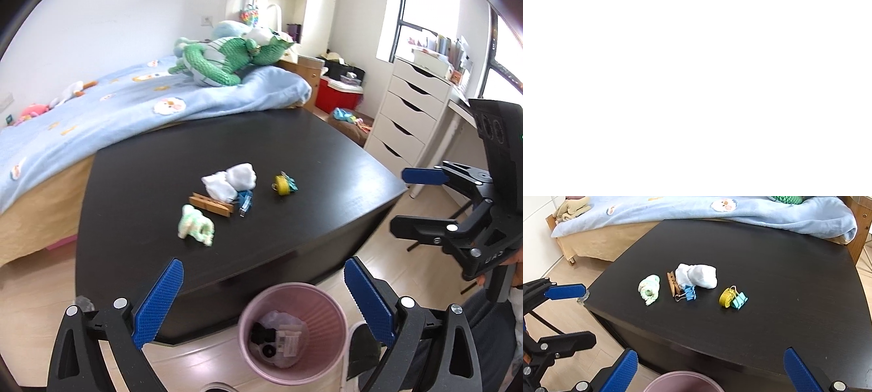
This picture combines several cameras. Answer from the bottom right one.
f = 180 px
Question: What's nearer the camera in this picture, the green-white wad at pixel (649, 289) or the black table at pixel (781, 263)?
Answer: green-white wad

Question: Edge to edge, how wide is the green-white wad at pixel (649, 289), in metres? Just the number.
Answer: 0.04

Question: What's the distance from my viewpoint to the white wad at pixel (698, 275), in metres? Just the number.
Answer: 0.28

